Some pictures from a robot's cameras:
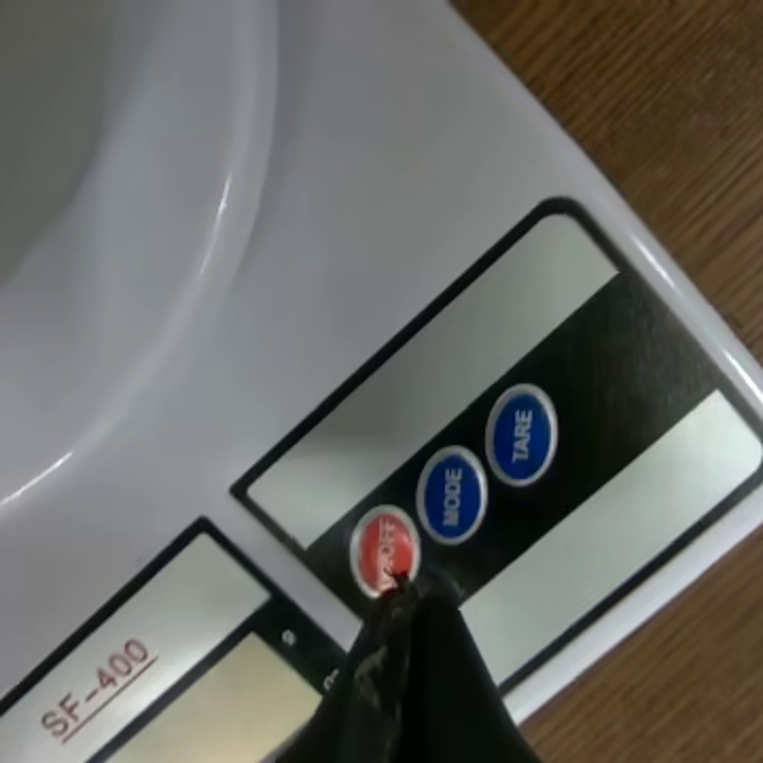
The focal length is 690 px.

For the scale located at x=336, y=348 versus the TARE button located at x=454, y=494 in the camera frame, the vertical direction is up.
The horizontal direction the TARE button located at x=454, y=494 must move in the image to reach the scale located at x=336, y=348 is left.
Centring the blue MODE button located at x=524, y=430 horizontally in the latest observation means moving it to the left.
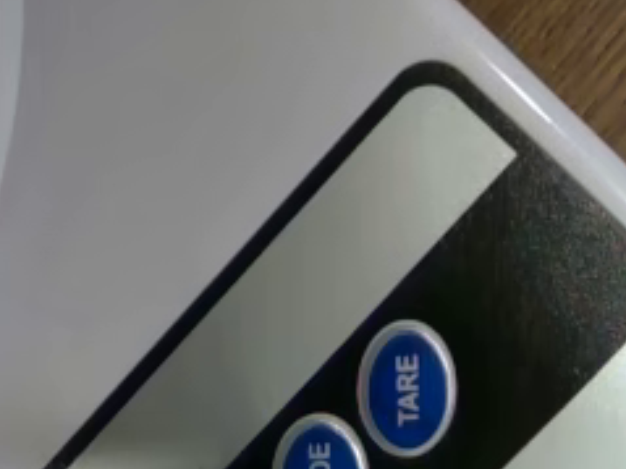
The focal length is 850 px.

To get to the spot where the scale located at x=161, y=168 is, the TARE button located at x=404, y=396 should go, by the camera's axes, 2.7 cm to the left, 2.5 cm up and 0.3 cm back.
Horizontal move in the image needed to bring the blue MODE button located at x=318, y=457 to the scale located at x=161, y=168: left.
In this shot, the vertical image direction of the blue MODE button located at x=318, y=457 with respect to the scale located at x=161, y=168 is down.
